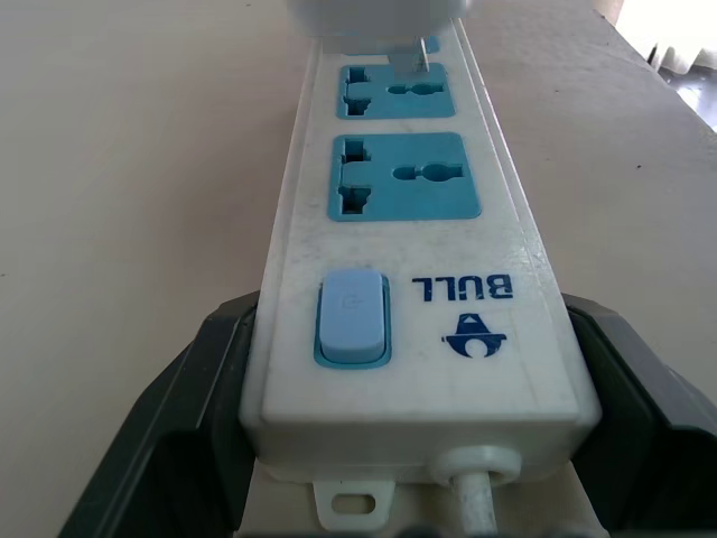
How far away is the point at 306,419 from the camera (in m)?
0.066

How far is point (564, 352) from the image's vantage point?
0.071 metres

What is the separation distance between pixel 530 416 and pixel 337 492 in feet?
0.130

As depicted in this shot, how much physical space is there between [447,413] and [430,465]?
16 millimetres

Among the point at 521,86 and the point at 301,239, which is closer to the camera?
the point at 301,239

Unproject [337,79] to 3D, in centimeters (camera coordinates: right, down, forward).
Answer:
(-0.6, -5.9, 13.4)

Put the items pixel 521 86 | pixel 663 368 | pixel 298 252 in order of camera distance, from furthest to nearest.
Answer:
pixel 521 86, pixel 298 252, pixel 663 368

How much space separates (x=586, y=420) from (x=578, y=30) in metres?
0.246

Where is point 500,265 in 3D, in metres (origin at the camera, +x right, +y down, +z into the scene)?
(0.027, -0.001, 0.083)

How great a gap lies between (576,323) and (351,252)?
0.140 ft

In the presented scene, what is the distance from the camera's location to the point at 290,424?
66 millimetres

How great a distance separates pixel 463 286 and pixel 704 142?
0.153 meters

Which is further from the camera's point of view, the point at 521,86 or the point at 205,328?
the point at 521,86

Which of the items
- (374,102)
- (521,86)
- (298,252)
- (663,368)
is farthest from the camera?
(521,86)

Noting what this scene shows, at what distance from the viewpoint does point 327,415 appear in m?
0.066

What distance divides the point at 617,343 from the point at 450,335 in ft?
0.086

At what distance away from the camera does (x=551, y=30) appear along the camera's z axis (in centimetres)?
23.8

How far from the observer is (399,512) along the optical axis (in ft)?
0.283

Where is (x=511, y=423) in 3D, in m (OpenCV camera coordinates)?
(0.023, 0.023, 0.066)

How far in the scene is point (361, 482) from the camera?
8.3cm

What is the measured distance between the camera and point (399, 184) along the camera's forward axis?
99 mm

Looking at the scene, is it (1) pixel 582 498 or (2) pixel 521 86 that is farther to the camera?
(2) pixel 521 86

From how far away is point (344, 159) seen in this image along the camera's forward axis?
109 mm
